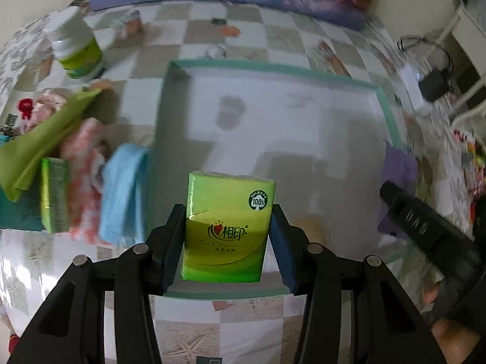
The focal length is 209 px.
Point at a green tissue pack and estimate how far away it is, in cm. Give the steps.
Position in the image: (226, 225)
Opposite edges: (185, 225), (268, 232)
Size in the image = √((268 - 185)² + (232 - 225)²) = 83 px
True size ≈ 4.4 cm
Distance = focal length · true size / size in the image = 209 · 4.4 / 83 = 11.1 cm
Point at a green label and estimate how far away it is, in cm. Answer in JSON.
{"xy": [75, 46], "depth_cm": 17.2}
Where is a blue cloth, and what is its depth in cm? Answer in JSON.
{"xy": [124, 191], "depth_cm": 13.3}
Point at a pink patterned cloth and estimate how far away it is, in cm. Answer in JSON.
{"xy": [84, 161], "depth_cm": 15.7}
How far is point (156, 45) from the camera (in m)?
0.258
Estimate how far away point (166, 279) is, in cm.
6.9
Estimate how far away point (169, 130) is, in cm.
20.9
